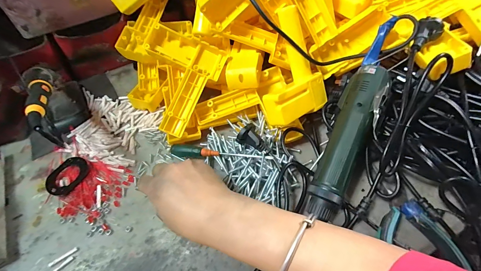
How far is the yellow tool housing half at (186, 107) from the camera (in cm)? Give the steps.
Edge pixels: (196, 71), (168, 135)
Actual size ≈ 10.0 cm
Apparent size = √((196 - 168)² + (135 - 71)²) = 70 px
Focal length ≈ 250 px
Distance = focal length · actual size / apparent size = 250 · 10.0 / 70 = 35.7 cm
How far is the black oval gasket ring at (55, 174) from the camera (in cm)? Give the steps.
Edge pixels: (49, 193), (84, 159)
Actual size ≈ 6.9 cm
Apparent size = √((84 - 49)² + (193 - 159)²) = 49 px
Distance = focal length · actual size / apparent size = 250 · 6.9 / 49 = 35.2 cm
